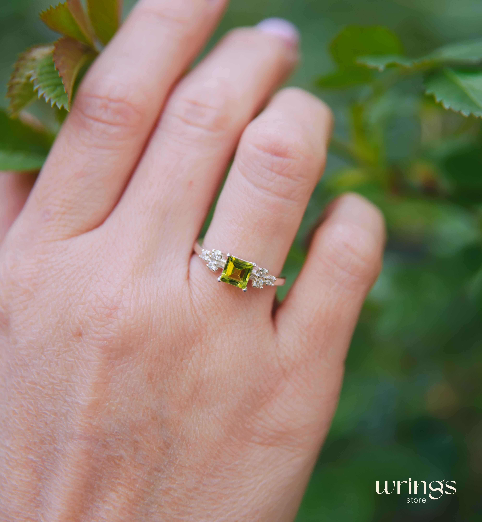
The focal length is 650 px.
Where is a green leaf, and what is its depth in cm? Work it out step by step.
Position in the image: (354, 49)
Edge pixels: (319, 85), (388, 29)
Span in the image = sqrt((388 - 319)**2 + (85 - 29)**2) = 89 px
Physical span ~ 2.1 cm
Depth = focal length * physical span / span in the image = 650 * 2.1 / 89 = 15.3 cm
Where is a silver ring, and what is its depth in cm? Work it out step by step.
Position in the image: (237, 269)
Edge pixels: (194, 250), (280, 286)
Span in the image = sqrt((280 - 194)**2 + (286 - 250)**2) = 93 px
Physical span ~ 1.9 cm
Depth = focal length * physical span / span in the image = 650 * 1.9 / 93 = 13.3 cm
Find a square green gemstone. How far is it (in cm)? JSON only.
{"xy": [236, 272], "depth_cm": 13.2}
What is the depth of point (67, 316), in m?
0.13
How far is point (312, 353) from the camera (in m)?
0.14
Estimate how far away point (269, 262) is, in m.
0.14
